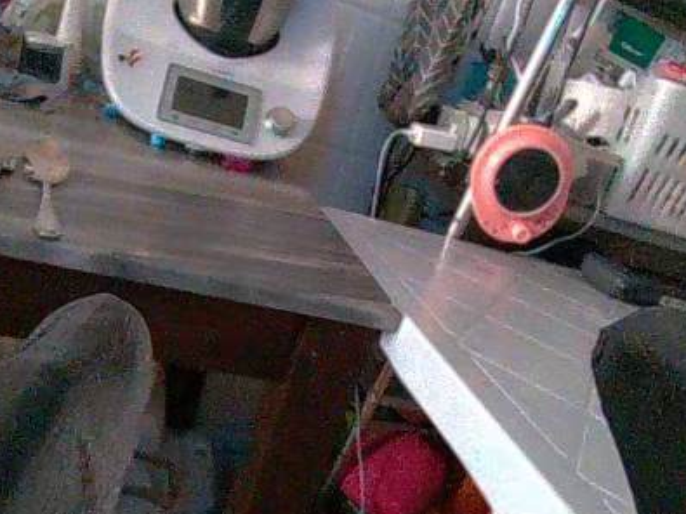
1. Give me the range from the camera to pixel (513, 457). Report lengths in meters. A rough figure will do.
0.38 m
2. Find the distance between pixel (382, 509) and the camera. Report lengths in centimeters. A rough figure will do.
99 cm
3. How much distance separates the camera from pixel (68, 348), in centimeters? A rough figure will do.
8 cm
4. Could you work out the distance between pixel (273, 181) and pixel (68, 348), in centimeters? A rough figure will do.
78 cm
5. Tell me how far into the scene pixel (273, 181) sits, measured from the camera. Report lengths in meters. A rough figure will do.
0.85 m
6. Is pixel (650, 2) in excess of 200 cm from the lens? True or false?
false
